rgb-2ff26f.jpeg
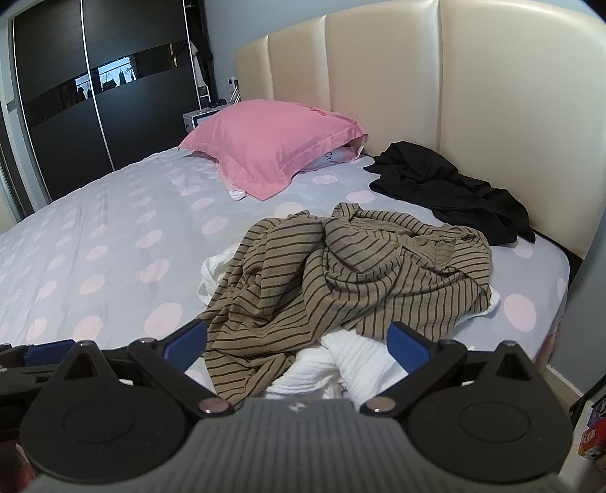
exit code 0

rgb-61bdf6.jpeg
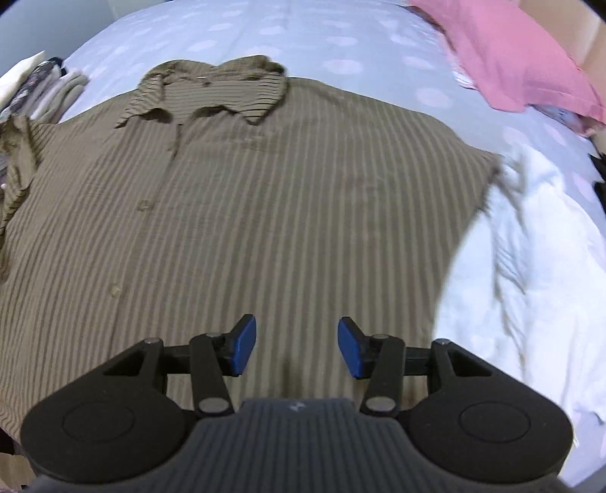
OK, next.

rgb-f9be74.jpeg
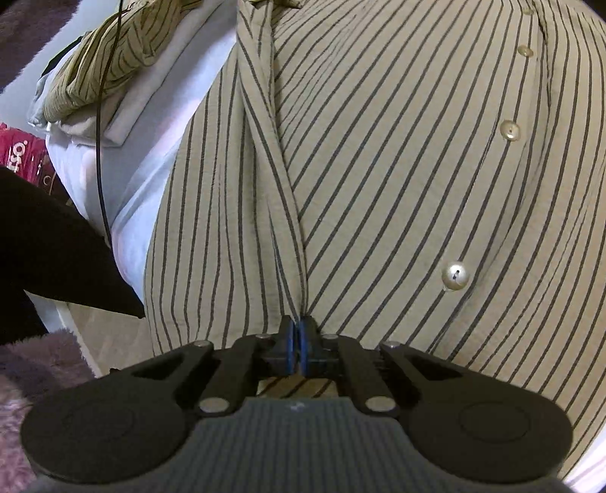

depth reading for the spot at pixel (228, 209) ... 16.5 cm
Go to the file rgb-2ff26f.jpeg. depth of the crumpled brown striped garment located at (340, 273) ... 31.4 cm
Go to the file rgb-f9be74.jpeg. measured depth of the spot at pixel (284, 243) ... 14.7 cm
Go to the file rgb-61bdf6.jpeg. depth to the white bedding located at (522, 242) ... 21.0 cm
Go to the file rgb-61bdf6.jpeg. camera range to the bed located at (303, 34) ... 51.5 cm
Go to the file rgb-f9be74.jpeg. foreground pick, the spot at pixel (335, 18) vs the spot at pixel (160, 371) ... The spot at pixel (160, 371)
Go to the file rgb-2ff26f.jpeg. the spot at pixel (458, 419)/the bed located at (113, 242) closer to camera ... The spot at pixel (458, 419)
